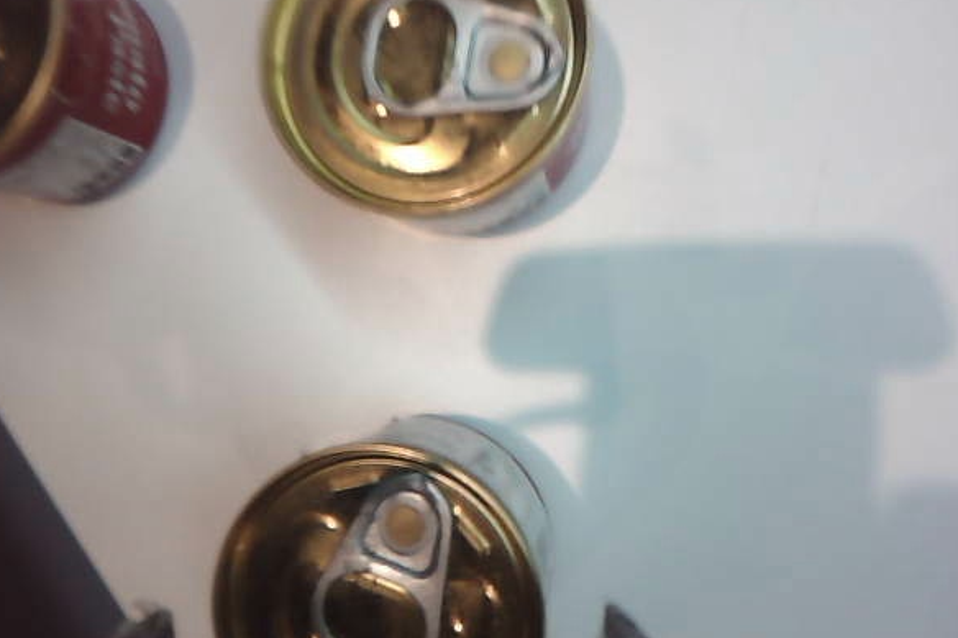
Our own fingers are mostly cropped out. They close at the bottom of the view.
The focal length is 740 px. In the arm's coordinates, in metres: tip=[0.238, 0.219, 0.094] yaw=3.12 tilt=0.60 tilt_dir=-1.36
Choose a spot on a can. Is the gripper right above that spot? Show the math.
Can: pixel (381, 587)
Spot straight below the gripper: (430, 564)
Error right in the image ≈ -0.008 m
Error up in the image ≈ -0.004 m
Image right, in the arm's axes = (cos(yaw), sin(yaw)) = (cos(3.12), sin(3.12)) = (-1.000, 0.022)
Image up, in the arm's axes = (-sin(yaw), cos(yaw)) = (-0.022, -1.000)
Move = error right × image right + error up × image up = -0.008 × (-1.000, 0.022) + (-0.004) × (-0.022, -1.000) = (0.008, 0.004) m
Target = tip + move = (0.238, 0.219) + (0.008, 0.004) = (0.246, 0.223) m
Distance to move = √(0.008² + 0.004²) = 0.009 m
Lined up (within 0.02 m)? 0.009 < 0.02, so yes
